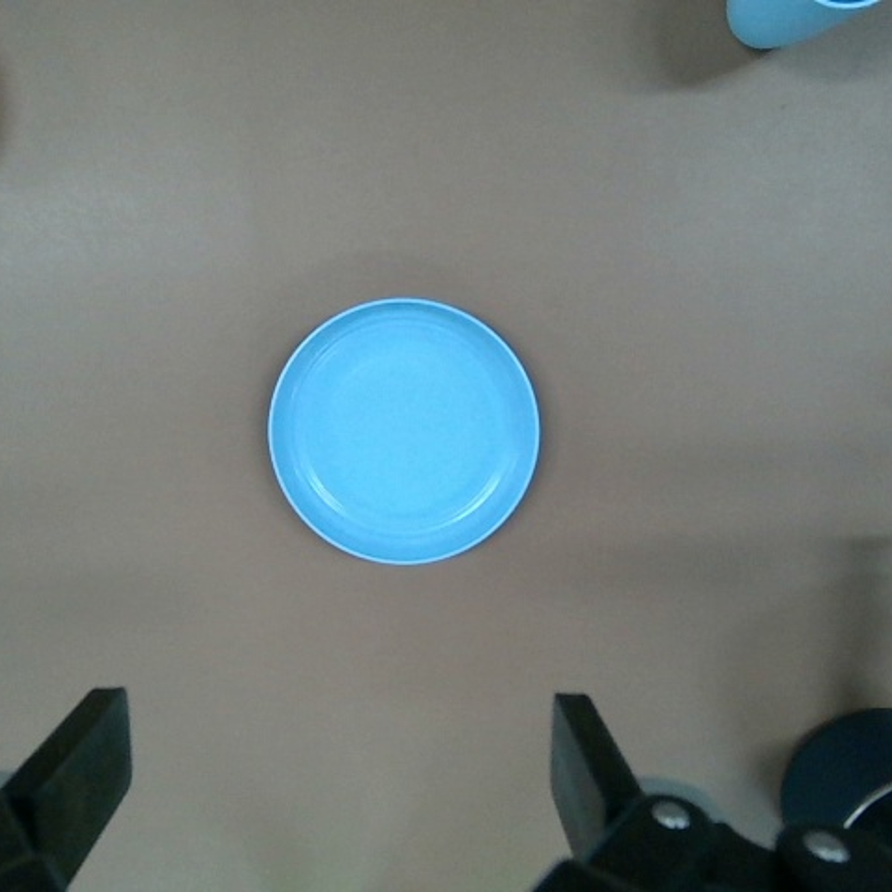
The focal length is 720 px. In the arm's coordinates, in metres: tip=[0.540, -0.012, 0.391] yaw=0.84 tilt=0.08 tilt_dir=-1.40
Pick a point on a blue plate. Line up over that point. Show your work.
Blue plate: pixel (404, 428)
Spot straight below the gripper: (399, 438)
Error right in the image ≈ 0.004 m
Error up in the image ≈ 0.008 m
Image right, in the arm's axes = (cos(yaw), sin(yaw)) = (cos(0.84), sin(0.84)) = (0.667, 0.745)
Image up, in the arm's axes = (-sin(yaw), cos(yaw)) = (-0.745, 0.667)
Move = error right * image right + error up * image up = 0.004 * (0.667, 0.745) + 0.008 * (-0.745, 0.667) = (-0.003, 0.008) m
New position = tip + move = (0.540, -0.012) + (-0.003, 0.008) = (0.537, -0.004) m
Length of the move = sqrt((-0.003)^2 + 0.008^2) = 0.009 m
Lined up already (within 0.02 m)? 0.009 < 0.02, so yes
